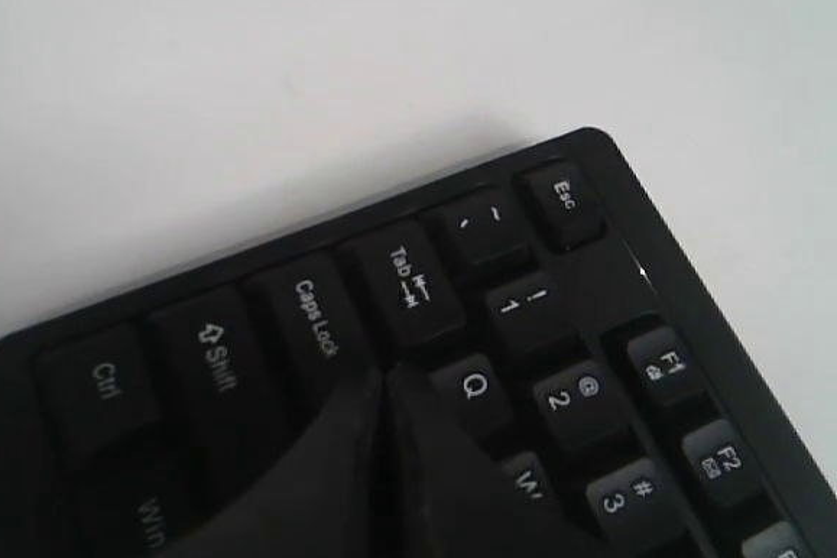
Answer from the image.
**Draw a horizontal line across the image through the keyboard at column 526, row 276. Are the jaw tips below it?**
yes

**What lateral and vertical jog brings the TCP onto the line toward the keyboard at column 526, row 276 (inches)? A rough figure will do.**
right by 1, up by 1

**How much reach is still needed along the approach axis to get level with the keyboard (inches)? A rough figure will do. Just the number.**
1

